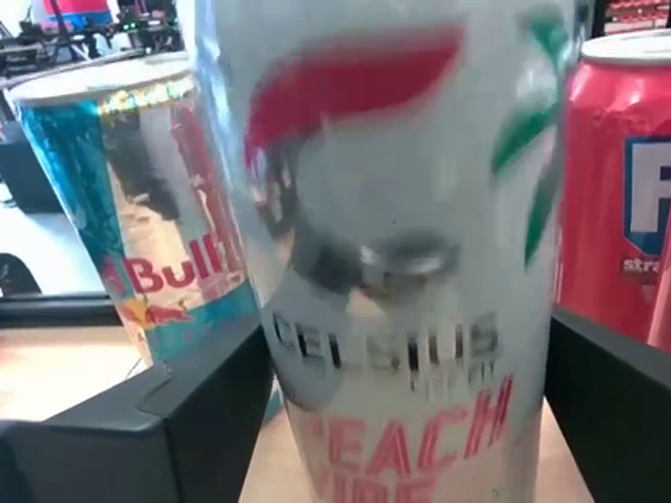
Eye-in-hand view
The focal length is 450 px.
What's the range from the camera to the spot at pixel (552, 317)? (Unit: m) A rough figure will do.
0.10 m.
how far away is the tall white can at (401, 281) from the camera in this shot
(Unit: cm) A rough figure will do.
7 cm.
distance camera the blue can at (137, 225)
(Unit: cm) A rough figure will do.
14 cm.
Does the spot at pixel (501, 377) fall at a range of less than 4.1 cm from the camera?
No.
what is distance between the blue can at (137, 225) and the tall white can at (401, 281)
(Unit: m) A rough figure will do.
0.10 m.
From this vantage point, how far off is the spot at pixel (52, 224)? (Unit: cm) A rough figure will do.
281 cm.
